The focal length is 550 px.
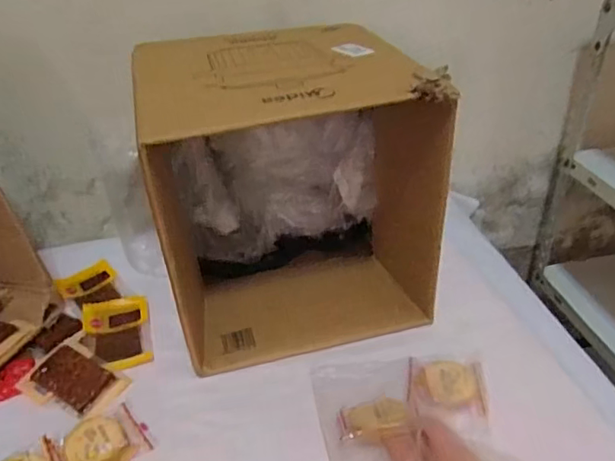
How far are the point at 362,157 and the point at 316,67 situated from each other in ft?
0.420

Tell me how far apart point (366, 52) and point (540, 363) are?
355 mm

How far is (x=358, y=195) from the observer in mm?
622

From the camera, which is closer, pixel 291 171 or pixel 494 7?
pixel 291 171

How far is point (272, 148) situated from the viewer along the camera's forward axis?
23.47 inches

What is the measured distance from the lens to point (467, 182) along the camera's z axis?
0.861 metres

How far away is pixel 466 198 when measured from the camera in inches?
34.05

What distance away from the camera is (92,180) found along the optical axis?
0.729m

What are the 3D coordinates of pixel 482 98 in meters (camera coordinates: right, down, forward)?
(0.252, -0.191, 0.790)

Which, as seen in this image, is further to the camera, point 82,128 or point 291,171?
point 82,128

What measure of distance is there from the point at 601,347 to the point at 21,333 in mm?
777

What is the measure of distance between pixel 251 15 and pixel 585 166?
513 millimetres

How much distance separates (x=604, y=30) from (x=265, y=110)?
0.537 meters

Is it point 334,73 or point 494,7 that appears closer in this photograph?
point 334,73

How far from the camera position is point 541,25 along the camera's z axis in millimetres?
746

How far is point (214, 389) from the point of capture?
533 millimetres

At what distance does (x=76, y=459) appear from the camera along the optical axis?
1.524 feet

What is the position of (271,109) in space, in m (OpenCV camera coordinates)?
(-0.028, -0.094, 0.428)

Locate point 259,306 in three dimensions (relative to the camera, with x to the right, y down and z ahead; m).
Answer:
(-0.053, 0.086, 0.614)

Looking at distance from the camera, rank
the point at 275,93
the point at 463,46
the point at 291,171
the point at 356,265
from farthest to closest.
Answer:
the point at 463,46, the point at 356,265, the point at 291,171, the point at 275,93

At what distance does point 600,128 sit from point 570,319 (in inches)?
13.69

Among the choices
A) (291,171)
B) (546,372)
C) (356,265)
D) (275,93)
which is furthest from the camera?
(356,265)

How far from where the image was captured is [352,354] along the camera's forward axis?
0.565 meters
